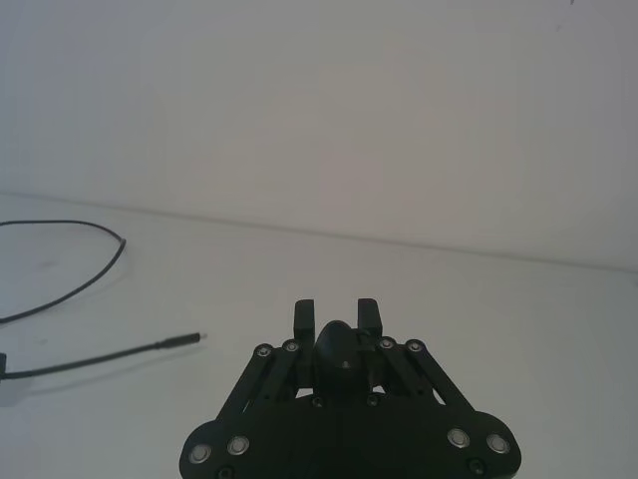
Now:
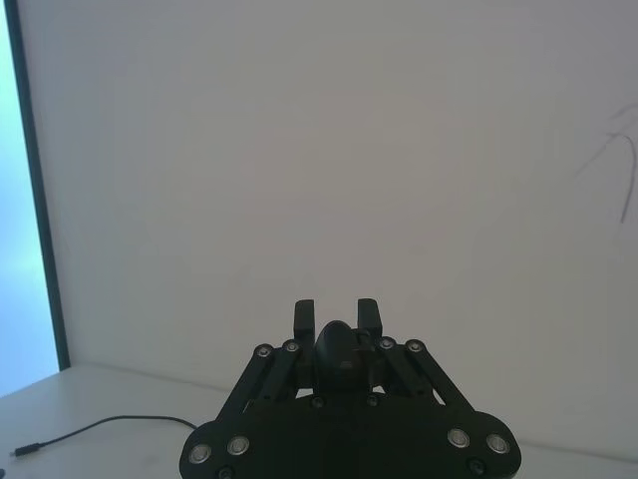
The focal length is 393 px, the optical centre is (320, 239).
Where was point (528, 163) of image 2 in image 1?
out of view
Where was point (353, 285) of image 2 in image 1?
[277, 82]
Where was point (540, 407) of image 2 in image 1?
[460, 212]
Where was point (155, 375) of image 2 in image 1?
[64, 197]
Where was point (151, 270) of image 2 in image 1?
[38, 69]
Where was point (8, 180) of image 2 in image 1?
out of view
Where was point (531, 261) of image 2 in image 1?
[473, 49]
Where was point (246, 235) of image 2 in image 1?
[150, 18]
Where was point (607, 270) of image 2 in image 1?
[549, 60]
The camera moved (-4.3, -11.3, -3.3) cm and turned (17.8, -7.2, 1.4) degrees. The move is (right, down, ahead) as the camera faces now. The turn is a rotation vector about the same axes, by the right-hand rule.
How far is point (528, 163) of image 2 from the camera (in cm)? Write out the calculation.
Match in image 1: out of view, so can't triangulate
Depth by eye ≈ 50.6 cm
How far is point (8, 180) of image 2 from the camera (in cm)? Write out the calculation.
Match in image 1: out of view, so can't triangulate
Depth by eye ≈ 82.5 cm
